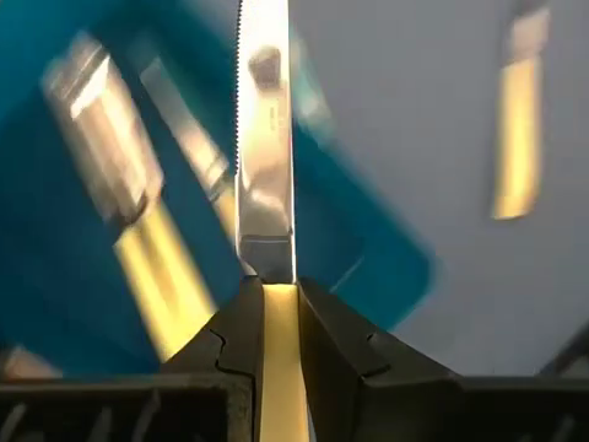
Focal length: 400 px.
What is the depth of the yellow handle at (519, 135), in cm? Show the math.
Real size ~ 11.4 cm
Edge pixels: (515, 216), (524, 59)
Apparent size = sqrt((524 - 515)**2 + (216 - 59)**2) = 157 px
Distance from the camera = focal length * real size / apparent size = 400 * 11.4 / 157 = 29.0 cm
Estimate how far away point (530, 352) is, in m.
0.331
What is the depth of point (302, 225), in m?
0.270
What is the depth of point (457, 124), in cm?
28.2
